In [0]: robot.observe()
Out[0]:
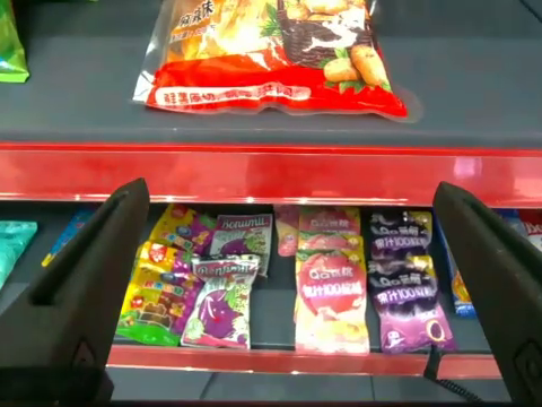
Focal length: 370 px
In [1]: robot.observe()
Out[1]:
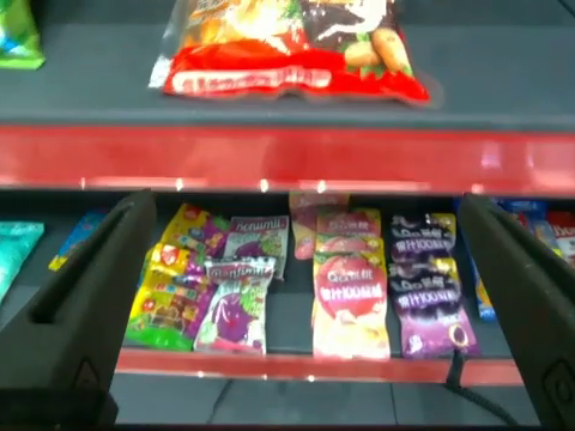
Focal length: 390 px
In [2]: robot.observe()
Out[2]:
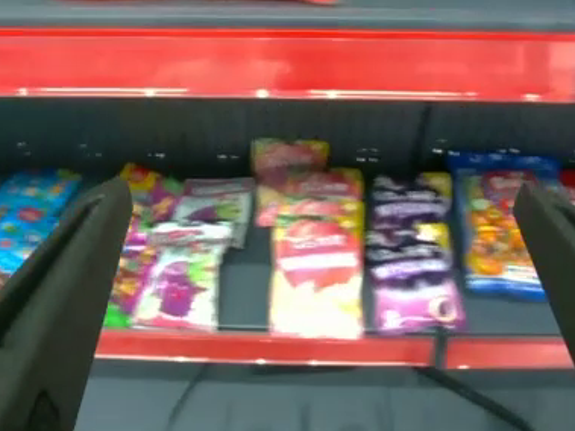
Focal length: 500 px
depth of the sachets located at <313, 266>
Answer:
approximately 25.2 inches
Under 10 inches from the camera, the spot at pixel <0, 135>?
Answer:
nope
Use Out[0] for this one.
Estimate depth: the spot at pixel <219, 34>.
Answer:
approximately 9.4 inches
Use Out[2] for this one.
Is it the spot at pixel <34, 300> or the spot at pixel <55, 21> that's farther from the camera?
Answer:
the spot at pixel <55, 21>
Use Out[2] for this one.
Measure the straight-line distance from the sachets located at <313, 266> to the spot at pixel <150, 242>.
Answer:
approximately 8.6 inches
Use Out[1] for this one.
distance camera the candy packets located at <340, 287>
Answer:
approximately 23.6 inches
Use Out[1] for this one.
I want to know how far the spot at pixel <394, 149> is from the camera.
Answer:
approximately 9.7 inches
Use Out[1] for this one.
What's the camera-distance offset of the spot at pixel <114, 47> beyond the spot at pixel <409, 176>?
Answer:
approximately 2.6 inches
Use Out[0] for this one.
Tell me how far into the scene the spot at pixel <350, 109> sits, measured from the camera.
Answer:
approximately 9.4 inches
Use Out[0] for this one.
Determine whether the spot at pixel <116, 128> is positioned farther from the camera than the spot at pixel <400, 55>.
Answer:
nope
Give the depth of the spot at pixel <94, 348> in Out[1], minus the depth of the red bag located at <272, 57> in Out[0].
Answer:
-6.0 inches
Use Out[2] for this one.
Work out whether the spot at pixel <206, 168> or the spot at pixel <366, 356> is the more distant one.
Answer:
the spot at pixel <206, 168>
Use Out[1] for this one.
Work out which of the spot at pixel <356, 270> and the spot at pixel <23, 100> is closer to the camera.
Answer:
the spot at pixel <23, 100>
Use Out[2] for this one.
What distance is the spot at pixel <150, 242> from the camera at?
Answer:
approximately 26.4 inches
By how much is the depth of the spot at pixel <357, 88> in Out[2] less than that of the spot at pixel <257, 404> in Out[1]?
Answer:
23.0 inches
